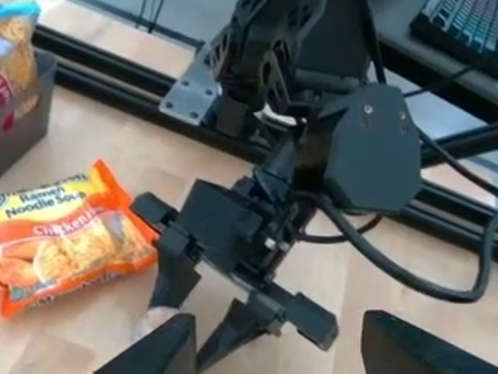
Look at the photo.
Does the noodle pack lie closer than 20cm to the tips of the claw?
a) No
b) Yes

a

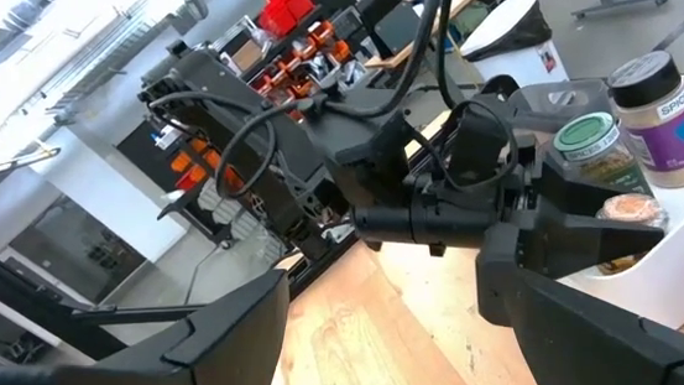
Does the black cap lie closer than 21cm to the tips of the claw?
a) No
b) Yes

a

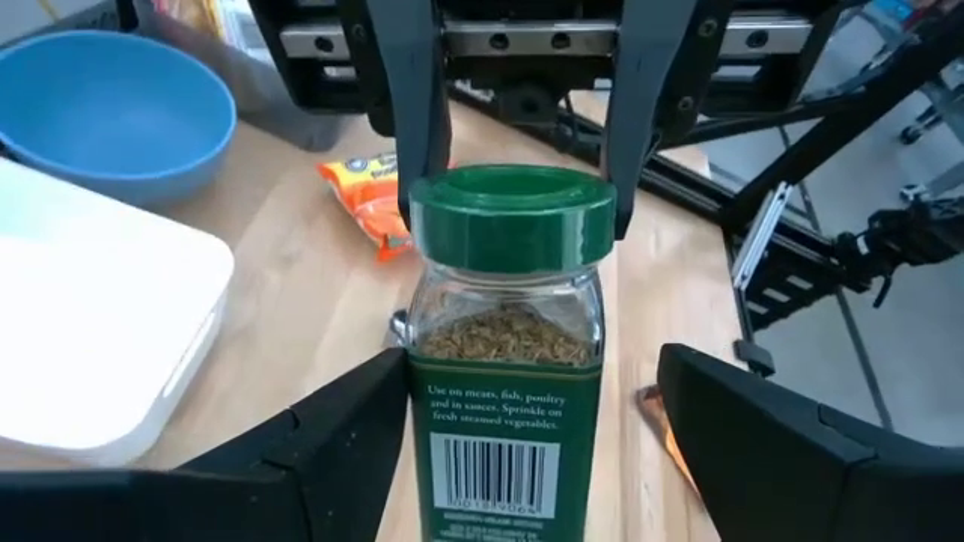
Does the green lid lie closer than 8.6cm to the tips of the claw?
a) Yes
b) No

a

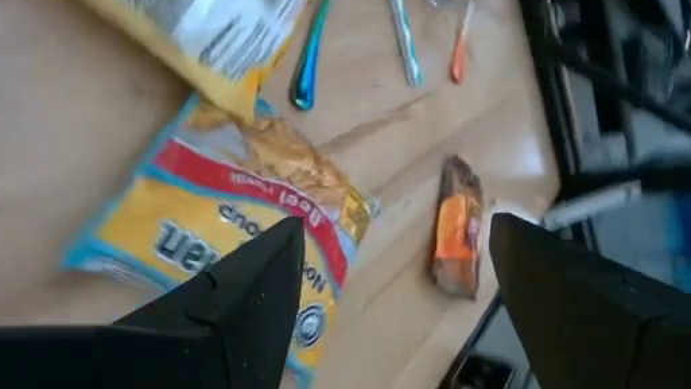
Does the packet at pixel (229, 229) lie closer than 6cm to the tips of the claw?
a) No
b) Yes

a

